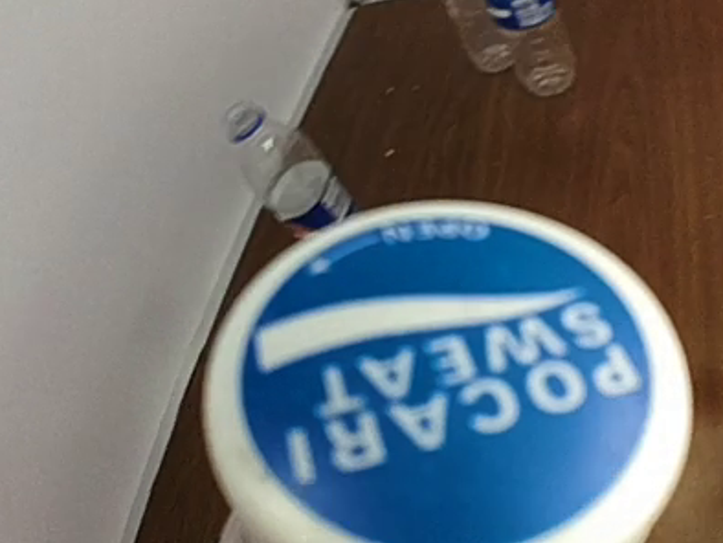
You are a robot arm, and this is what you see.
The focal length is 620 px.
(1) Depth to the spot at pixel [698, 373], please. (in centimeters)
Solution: 41.1 cm
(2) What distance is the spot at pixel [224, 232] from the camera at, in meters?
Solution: 0.746 m
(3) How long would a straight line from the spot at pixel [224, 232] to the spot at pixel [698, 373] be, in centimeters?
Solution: 55.1 cm
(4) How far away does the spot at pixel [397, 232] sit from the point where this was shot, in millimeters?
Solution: 64 mm
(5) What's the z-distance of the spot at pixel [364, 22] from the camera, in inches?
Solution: 34.7 in
